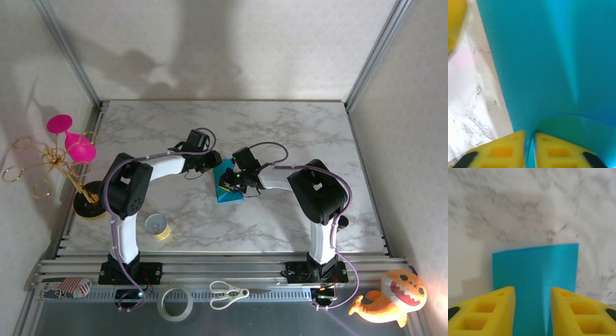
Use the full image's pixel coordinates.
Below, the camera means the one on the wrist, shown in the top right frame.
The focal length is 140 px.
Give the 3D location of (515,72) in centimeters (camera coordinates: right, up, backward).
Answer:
(-1.1, 0.8, -9.1)

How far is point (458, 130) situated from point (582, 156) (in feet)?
0.661

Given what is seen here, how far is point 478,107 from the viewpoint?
141 millimetres

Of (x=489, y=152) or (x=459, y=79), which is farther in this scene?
(x=459, y=79)

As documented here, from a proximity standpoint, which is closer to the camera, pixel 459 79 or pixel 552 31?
pixel 552 31

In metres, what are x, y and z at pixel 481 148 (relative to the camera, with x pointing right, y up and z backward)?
(-0.025, -0.032, -0.066)

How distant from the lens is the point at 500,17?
86 mm

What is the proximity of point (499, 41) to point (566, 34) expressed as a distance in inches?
1.92

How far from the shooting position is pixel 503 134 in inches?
4.75

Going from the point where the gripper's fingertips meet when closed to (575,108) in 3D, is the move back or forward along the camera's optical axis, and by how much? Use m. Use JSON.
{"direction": "back", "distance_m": 0.023}

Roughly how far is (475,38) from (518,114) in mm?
71

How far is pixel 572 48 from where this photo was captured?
6.3cm

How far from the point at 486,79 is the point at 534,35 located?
2.50 inches

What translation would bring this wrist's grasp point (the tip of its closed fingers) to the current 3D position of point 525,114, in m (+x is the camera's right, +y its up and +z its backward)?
(-0.004, 0.016, -0.002)

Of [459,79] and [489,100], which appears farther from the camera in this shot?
[459,79]

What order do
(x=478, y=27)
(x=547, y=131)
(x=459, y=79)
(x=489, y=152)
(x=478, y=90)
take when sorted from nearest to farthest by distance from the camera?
1. (x=489, y=152)
2. (x=547, y=131)
3. (x=478, y=27)
4. (x=478, y=90)
5. (x=459, y=79)

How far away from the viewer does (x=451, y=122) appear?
223 mm

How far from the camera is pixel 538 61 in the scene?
0.076m

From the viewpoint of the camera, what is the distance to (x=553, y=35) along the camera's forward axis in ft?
0.219

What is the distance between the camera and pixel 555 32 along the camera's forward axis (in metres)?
0.066

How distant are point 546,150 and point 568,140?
0.057ft

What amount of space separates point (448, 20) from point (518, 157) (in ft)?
0.266

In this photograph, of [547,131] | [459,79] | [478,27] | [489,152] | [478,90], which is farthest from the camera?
[459,79]

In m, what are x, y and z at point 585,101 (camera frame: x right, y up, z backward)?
(0.025, -0.008, -0.065)

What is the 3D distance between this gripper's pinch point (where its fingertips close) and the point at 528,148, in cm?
1.2

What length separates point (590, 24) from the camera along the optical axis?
0.181 ft

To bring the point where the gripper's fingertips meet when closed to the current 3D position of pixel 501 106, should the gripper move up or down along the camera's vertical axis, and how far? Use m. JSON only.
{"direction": "up", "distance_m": 0.018}
